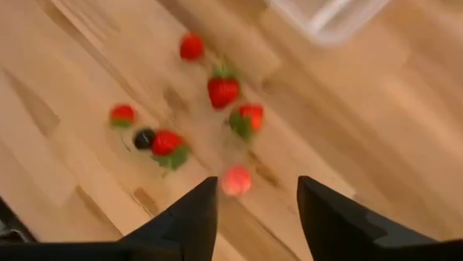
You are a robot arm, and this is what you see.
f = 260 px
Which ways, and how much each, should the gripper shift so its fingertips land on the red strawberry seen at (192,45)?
5.5 cm to the left; 5.4 cm up; 19.3 cm forward
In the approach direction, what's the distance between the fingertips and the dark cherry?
16.8 cm
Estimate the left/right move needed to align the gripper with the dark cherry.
10.6 cm to the left
